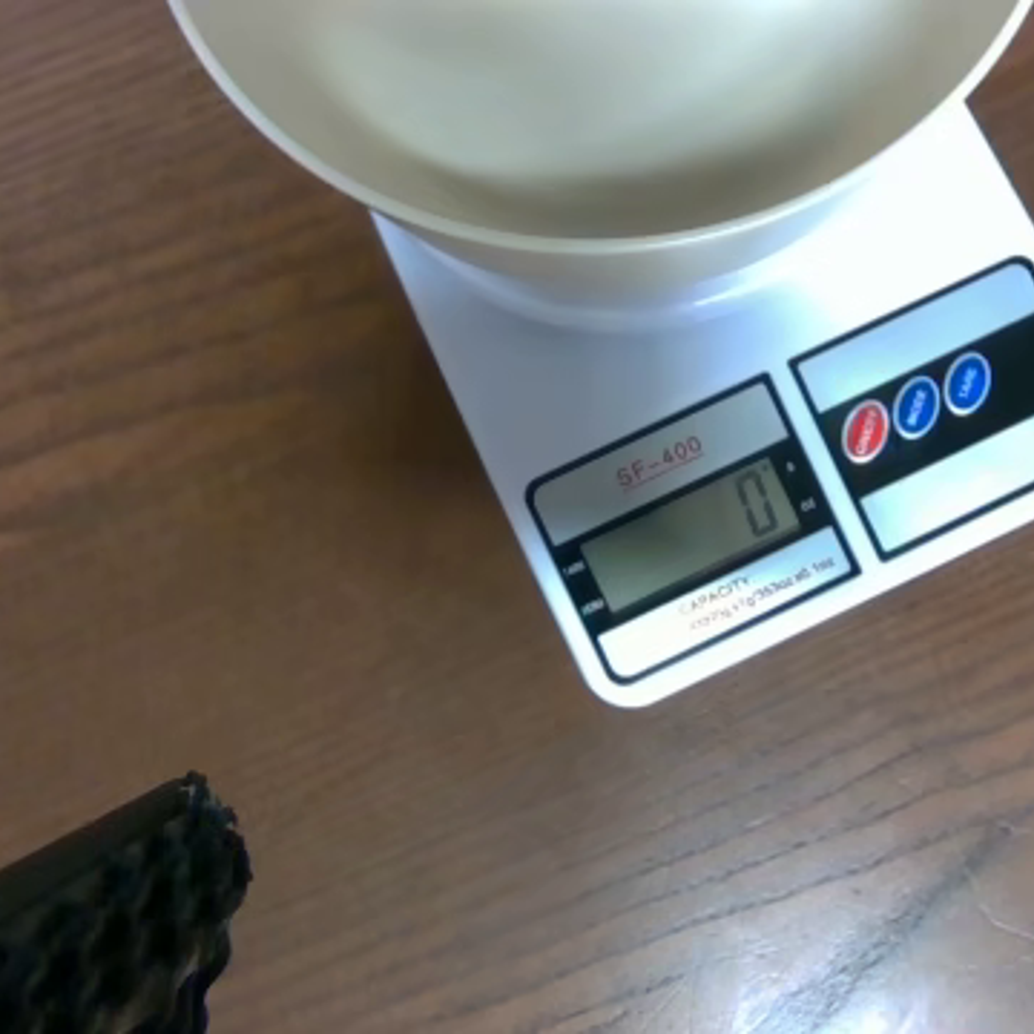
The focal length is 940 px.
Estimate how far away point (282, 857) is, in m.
0.240
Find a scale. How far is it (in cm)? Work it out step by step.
Pixel: (771, 440)
Opposite edges: (488, 475), (1031, 226)
Size in pixels = sqrt((1031 - 488)^2 + (475 - 226)^2) = 597 px
Real size ≈ 15.1 cm
Depth = focal length * real size / size in pixels = 940 * 15.1 / 597 = 23.8 cm
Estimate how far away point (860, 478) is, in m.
0.232
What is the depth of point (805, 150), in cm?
21.5
